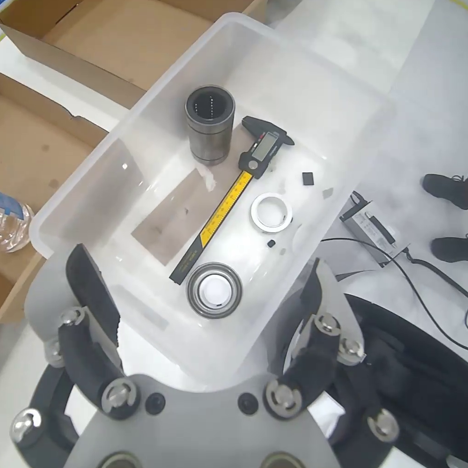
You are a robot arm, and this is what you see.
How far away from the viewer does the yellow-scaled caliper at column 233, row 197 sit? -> 268 mm.
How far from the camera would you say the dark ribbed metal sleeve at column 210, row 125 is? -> 214 mm.
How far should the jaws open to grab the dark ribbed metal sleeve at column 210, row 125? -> 46 mm.
